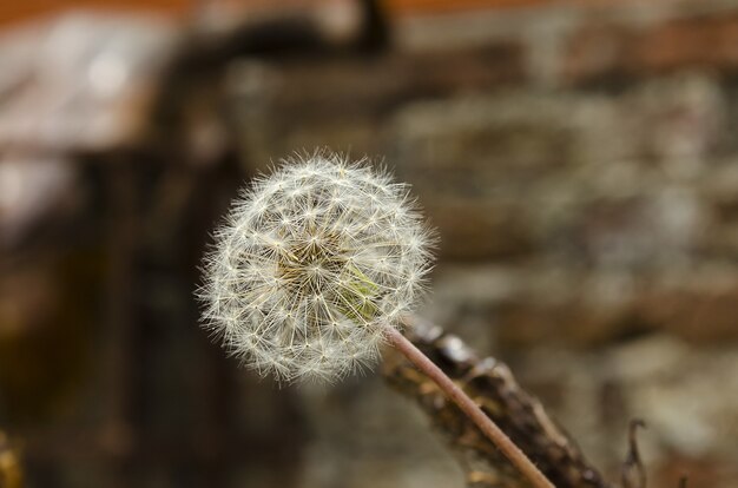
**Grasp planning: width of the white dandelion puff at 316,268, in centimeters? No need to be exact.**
4 centimeters.

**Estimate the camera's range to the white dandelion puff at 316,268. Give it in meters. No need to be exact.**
0.26 meters.

